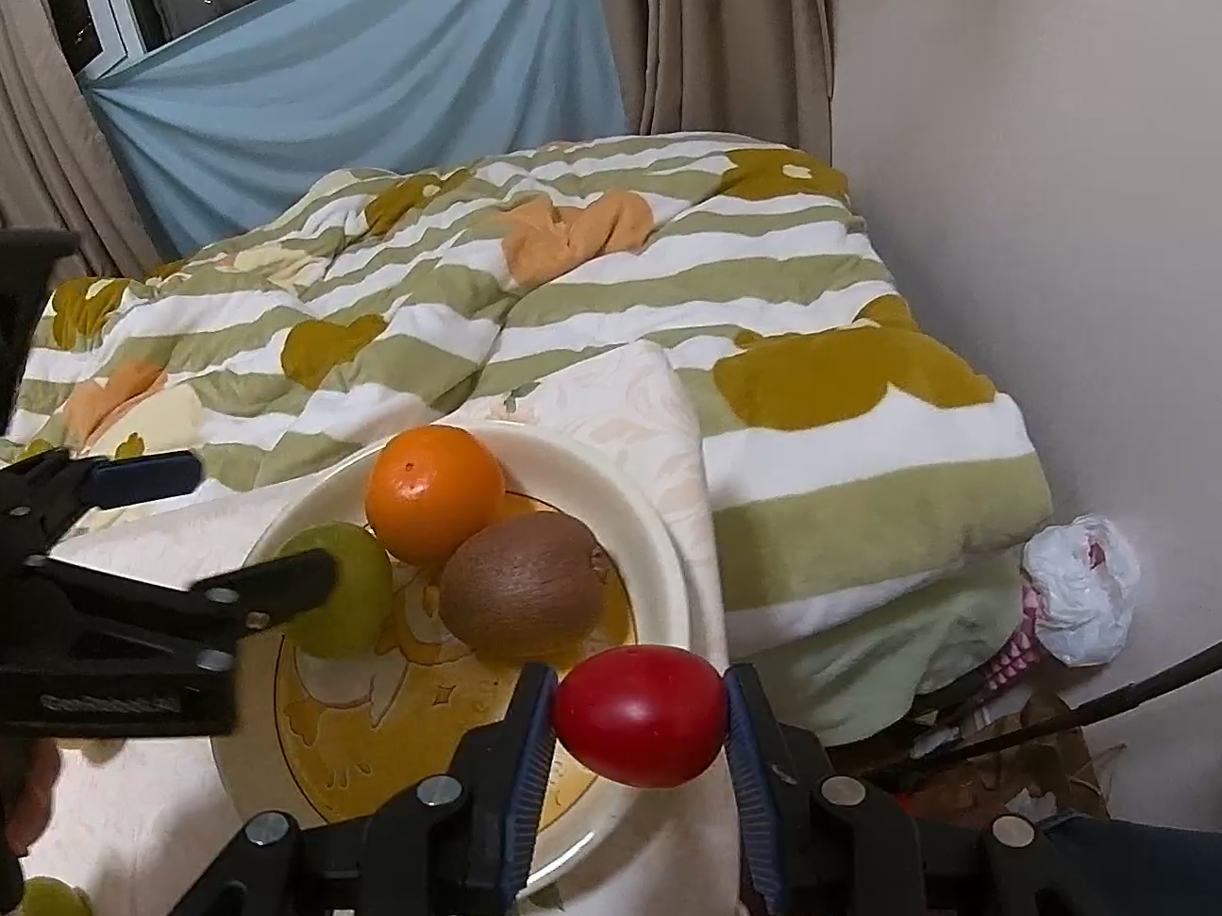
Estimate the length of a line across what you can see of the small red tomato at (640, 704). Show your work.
True span ≈ 2.8 cm
Edges: (640, 645), (640, 786)
Span in the image = 786 − 645 = 141 px
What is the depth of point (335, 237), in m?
0.843
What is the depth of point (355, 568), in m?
0.196
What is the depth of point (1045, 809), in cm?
51.5
